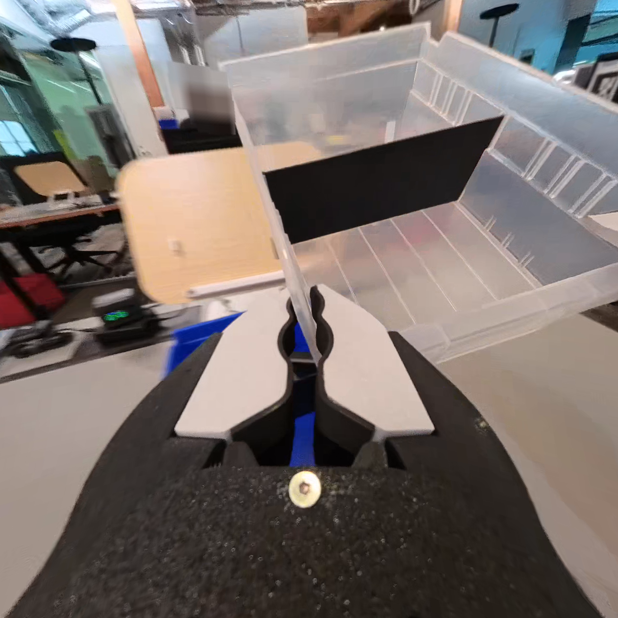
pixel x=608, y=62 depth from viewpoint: 106.9 centimeters
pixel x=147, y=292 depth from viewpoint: 42.2 centimeters
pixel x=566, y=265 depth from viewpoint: 19.2 centimeters
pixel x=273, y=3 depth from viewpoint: 422.4 centimeters
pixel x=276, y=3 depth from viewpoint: 421.7 centimeters
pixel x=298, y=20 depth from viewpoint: 480.0 centimeters
